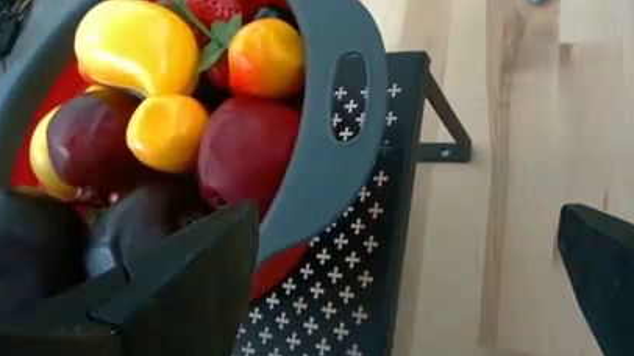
The TCP must translate sideways to align with the red fruit @ column 252, row 130, by 0.051 meters left.
The fingertips would come level with the red fruit @ column 252, row 130 after a forward move of 0.073 meters.
